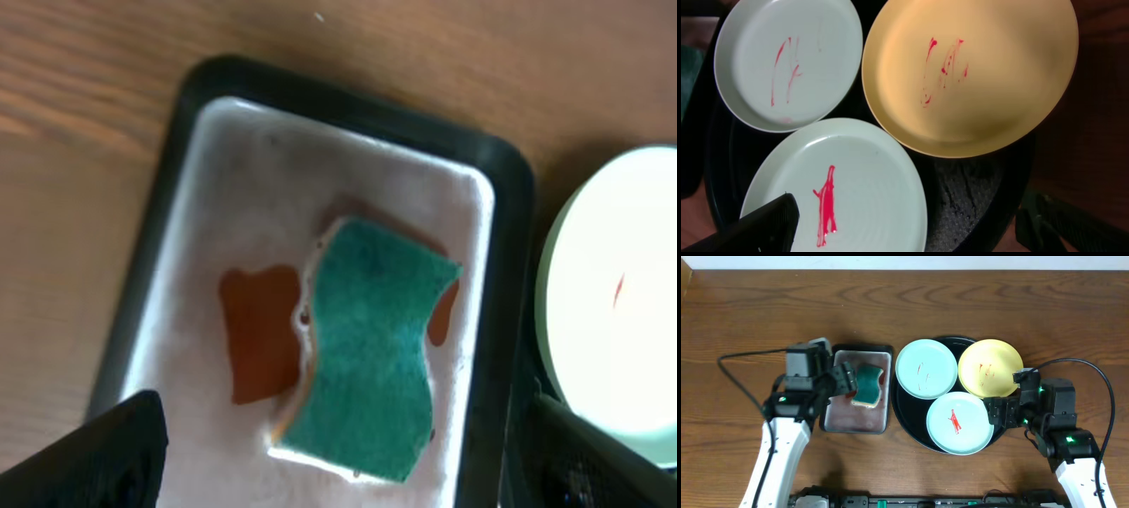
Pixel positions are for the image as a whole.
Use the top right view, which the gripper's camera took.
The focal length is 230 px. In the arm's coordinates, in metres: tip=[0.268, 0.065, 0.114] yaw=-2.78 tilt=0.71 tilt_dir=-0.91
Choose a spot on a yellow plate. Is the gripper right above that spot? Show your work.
Yellow plate: at (975, 70)
Where the gripper would land: (935, 194)
Offset right in the image ≈ 0.041 m
Offset up in the image ≈ 0.109 m
Image right, in the arm's axes = (cos(yaw), sin(yaw)) = (cos(-2.78), sin(-2.78)) = (-0.935, -0.354)
Image up, in the arm's axes = (-sin(yaw), cos(yaw)) = (0.354, -0.935)
Move = offset right · image right + offset up · image up = 0.041 · (-0.935, -0.354) + 0.109 · (0.354, -0.935) = (0.000, -0.116) m
Target = tip + move = (0.268, 0.065) + (0.000, -0.116) = (0.268, -0.051) m
Length of the move = √(0.000² + (-0.116)²) = 0.116 m
Lined up (within 0.02 m)? 0.116 ≥ 0.02, so no
